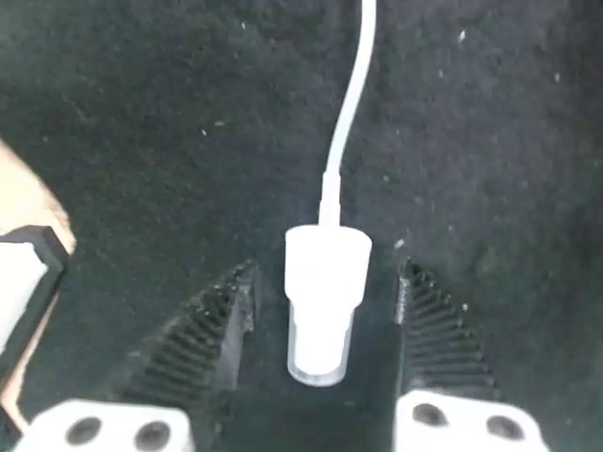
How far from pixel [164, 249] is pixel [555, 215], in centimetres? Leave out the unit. 11.9
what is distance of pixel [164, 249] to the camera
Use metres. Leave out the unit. 0.133
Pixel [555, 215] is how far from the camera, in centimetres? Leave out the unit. 12.9
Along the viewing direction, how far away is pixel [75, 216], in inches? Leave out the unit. 5.2
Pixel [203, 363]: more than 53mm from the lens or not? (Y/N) Y
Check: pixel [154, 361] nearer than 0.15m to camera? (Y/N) Y
